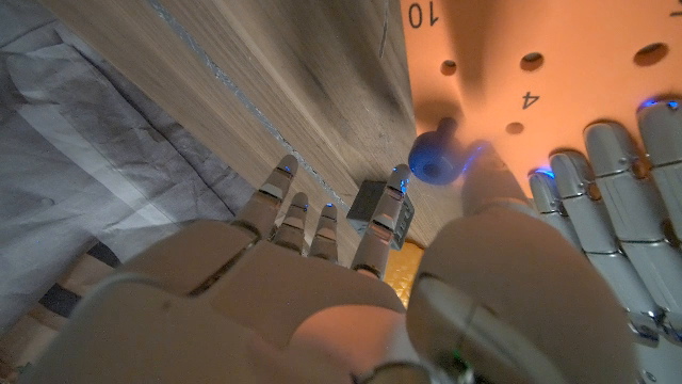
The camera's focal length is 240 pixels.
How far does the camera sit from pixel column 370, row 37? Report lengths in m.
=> Approx. 0.153 m
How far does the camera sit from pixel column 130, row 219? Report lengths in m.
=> Approx. 0.416 m
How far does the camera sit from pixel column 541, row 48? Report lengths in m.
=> Approx. 0.108 m
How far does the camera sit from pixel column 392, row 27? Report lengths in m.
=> Approx. 0.142 m
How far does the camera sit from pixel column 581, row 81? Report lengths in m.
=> Approx. 0.111 m
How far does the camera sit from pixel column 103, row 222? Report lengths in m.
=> Approx. 0.392 m
